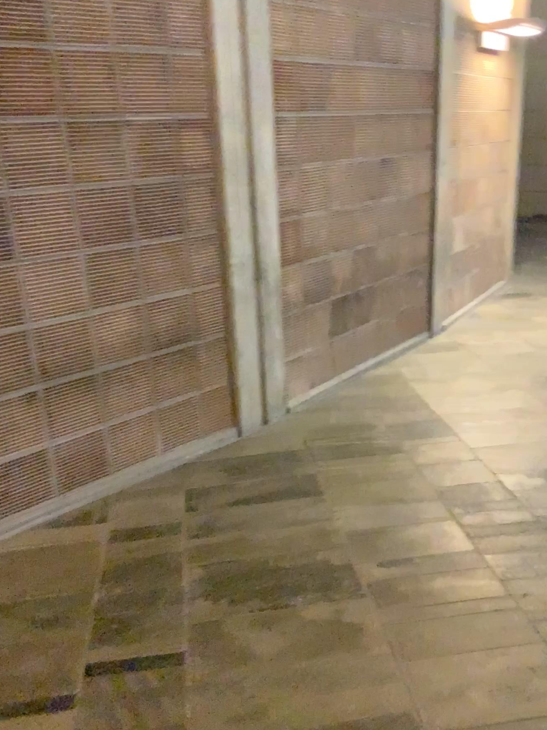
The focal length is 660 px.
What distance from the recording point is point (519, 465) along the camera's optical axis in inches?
118

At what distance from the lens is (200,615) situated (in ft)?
7.14

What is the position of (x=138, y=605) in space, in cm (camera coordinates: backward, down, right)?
(-223, 80, -45)

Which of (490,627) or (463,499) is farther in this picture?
(463,499)

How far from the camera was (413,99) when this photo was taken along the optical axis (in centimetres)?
411

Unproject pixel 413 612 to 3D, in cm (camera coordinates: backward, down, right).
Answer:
(-214, 79, 44)

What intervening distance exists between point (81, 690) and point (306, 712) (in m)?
0.64

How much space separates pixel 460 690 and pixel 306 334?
215cm

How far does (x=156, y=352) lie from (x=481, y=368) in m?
2.20

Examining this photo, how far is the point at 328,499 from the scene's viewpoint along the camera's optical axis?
2823mm

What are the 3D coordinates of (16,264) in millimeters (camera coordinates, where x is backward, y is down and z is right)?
(-2479, -375, -967)

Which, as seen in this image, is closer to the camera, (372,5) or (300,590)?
(300,590)

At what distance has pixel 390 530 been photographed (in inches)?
102

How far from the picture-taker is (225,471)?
3.09 meters

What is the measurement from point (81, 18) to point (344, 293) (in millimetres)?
2044

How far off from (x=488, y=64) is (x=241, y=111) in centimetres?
284

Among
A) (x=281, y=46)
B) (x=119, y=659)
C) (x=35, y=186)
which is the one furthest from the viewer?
(x=281, y=46)

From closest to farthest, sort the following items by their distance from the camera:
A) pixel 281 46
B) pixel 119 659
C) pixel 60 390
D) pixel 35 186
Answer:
1. pixel 119 659
2. pixel 35 186
3. pixel 60 390
4. pixel 281 46

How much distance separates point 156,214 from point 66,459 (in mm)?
1104

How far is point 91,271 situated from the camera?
8.84 ft

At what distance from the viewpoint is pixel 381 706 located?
5.93 feet

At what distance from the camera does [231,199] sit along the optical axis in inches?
121
